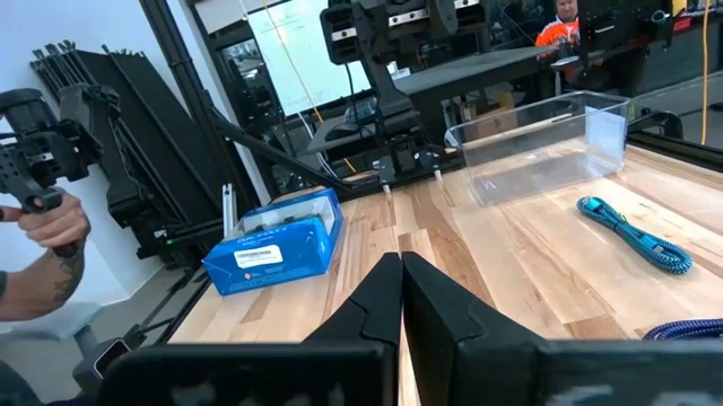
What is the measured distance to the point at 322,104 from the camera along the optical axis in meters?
3.08

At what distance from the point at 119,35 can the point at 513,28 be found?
322.2 centimetres

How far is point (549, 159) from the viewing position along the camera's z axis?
0.52 metres

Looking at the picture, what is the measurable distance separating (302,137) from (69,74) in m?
1.73

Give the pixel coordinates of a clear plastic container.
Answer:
(542,140)

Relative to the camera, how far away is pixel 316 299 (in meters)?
0.45

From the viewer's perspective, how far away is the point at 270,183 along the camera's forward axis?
3824 millimetres

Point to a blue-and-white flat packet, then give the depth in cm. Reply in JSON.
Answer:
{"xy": [277, 241], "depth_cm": 50.0}

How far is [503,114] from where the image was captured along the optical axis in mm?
609

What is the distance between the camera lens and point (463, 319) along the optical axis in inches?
2.57

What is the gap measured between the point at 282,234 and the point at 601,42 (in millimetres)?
2191

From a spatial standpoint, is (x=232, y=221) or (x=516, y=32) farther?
(x=516, y=32)

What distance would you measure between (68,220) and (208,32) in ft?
11.12

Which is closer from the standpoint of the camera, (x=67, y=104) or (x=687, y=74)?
(x=67, y=104)

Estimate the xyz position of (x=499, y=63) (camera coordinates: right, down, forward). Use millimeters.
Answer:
(381, -404, 1065)

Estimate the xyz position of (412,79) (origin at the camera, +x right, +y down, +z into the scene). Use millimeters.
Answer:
(159, -448, 1337)

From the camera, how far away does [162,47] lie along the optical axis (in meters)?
0.67

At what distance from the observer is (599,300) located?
31.8 cm

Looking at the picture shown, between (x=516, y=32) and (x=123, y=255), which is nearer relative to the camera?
(x=123, y=255)
